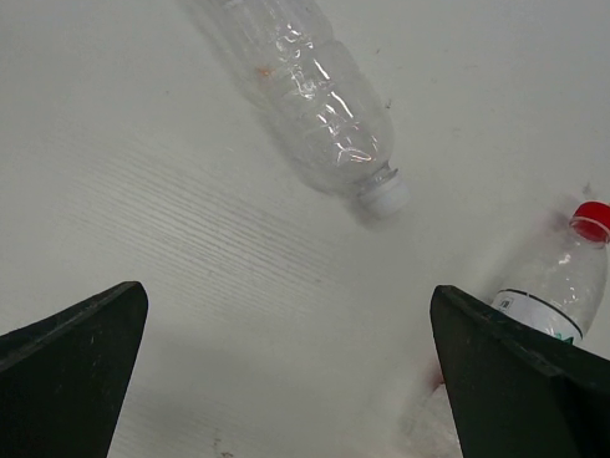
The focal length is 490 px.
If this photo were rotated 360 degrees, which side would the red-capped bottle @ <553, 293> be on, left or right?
Right.

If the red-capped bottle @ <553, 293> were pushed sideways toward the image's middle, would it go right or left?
Left.

